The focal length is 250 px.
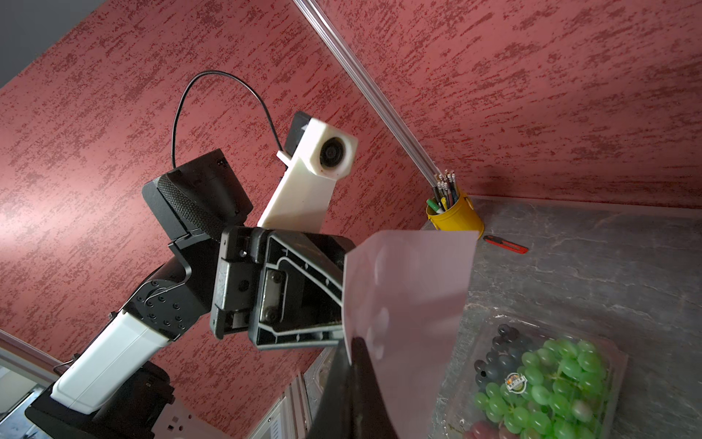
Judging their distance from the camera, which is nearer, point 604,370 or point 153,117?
point 604,370

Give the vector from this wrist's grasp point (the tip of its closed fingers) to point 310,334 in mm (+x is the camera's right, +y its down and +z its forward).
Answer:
(-20, 10, 39)

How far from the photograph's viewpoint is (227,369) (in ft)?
2.312

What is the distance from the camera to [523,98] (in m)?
0.436

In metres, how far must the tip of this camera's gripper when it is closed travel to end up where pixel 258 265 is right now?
0.089

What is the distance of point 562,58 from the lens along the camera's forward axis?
13.81 inches

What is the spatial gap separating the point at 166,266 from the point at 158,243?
0.489 metres

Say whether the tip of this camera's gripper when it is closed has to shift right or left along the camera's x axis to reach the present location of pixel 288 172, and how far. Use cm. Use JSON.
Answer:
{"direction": "left", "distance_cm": 4.3}

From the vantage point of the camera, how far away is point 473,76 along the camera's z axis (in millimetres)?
474

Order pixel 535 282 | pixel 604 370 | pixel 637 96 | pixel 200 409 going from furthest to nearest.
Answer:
pixel 200 409 → pixel 535 282 → pixel 637 96 → pixel 604 370

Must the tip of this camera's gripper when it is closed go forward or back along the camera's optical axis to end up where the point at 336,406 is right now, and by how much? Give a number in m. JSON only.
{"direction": "back", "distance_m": 0.029}

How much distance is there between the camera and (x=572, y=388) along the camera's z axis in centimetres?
27.6

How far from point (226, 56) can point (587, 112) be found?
2.472 ft

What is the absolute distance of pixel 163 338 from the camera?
0.237 meters

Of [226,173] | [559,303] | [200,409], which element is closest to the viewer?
[226,173]

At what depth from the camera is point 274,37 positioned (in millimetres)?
654

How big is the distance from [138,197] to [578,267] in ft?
3.033

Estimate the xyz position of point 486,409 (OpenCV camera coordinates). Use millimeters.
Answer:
(183, 238, 323)

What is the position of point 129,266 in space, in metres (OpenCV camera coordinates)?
(-0.535, 0.117, 0.607)

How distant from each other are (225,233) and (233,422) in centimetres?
84.5

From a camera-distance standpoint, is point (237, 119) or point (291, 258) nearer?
point (291, 258)

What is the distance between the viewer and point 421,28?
18.84 inches

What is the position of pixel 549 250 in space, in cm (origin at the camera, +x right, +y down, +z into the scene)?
(38.9, 6.2, 47.1)

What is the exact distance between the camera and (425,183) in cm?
84.6

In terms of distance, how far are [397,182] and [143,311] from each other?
2.328 ft

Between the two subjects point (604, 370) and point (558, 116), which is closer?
point (604, 370)

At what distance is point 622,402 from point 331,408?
0.432 m
